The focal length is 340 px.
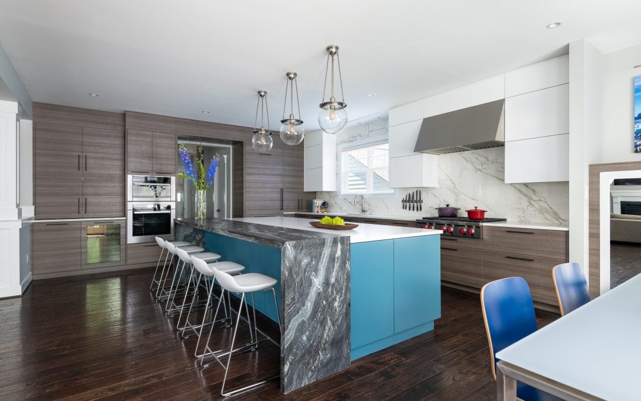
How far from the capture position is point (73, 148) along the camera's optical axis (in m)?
5.16

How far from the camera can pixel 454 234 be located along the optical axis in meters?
4.10

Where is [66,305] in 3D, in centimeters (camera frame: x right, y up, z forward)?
(-277, -114, 368)

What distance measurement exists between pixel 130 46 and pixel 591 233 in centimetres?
458

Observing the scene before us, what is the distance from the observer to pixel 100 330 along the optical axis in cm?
299

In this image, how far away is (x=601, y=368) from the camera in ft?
2.68

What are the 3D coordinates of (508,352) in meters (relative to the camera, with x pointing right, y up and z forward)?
(0.51, -0.41, 0.91)

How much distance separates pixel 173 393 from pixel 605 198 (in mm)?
3748

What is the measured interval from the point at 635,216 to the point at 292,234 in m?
2.93

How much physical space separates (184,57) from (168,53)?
16 cm

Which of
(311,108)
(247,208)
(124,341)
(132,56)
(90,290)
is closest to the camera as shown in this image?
(124,341)

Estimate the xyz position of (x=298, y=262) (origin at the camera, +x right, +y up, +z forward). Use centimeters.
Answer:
(-14, -39, 209)

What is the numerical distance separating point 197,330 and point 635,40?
15.7ft

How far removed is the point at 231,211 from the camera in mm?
6895

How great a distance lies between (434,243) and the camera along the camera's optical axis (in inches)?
115

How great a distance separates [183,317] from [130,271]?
8.75ft

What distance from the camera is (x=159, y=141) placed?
225 inches

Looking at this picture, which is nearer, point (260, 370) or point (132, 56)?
point (260, 370)

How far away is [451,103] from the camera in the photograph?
14.3 feet

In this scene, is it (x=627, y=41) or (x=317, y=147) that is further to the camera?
(x=317, y=147)

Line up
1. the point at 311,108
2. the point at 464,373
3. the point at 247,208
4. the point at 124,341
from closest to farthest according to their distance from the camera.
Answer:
1. the point at 464,373
2. the point at 124,341
3. the point at 311,108
4. the point at 247,208

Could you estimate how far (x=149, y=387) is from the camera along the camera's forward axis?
2.08 meters

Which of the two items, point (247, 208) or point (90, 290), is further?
point (247, 208)
